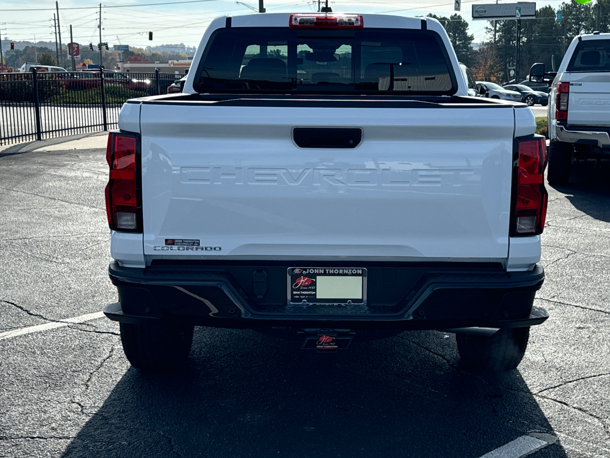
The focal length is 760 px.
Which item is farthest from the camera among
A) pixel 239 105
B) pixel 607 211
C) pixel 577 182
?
pixel 577 182

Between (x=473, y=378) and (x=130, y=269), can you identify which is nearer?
(x=130, y=269)

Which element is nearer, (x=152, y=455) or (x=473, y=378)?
(x=152, y=455)

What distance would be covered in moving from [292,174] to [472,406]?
1.67 m

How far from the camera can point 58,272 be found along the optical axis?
6.90 metres

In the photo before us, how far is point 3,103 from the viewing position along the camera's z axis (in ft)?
56.6

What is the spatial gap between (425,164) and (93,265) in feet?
14.9

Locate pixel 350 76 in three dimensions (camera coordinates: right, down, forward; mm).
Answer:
(314, -1060, 5280)

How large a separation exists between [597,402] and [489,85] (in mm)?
39710

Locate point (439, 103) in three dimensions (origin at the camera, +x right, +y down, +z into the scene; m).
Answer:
(0.66, -0.61, 3.69)

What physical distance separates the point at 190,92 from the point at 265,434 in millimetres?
2459

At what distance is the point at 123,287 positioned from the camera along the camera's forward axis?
3621 millimetres

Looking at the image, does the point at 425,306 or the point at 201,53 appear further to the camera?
the point at 201,53

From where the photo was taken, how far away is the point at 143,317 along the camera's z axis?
3661mm

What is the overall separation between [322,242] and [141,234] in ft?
2.77

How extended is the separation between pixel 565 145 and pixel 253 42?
7718mm

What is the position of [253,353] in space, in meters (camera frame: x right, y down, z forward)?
(-0.33, 0.80, 4.92)

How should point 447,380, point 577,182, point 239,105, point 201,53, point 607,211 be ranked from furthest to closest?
point 577,182, point 607,211, point 201,53, point 447,380, point 239,105

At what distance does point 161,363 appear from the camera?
173 inches

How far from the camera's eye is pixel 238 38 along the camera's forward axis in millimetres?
5308

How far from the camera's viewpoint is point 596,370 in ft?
15.0

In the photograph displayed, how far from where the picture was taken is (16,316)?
5631 millimetres

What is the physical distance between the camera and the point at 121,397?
4209mm
